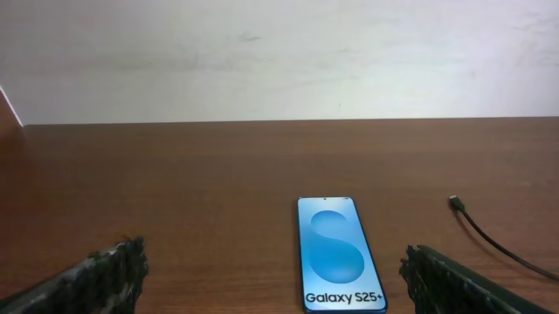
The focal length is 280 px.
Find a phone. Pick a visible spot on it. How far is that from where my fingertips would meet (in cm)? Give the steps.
Where the fingertips would meet: pixel (277, 258), depth ≈ 9.5 cm
Phone: pixel (342, 287), depth ≈ 26.8 cm
Forward = object depth − fingertip depth = 26.8 − 9.5 = 17.3 cm
Right of the fingertips ≈ 6.0 cm
Down from the fingertips ≈ 8.9 cm
Distance = √(forward² + right² + down²) = √(17.3² + 6.0² + 8.9²) = 20.4 cm
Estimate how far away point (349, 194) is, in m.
0.40
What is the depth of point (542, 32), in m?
0.54
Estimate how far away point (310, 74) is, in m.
0.58
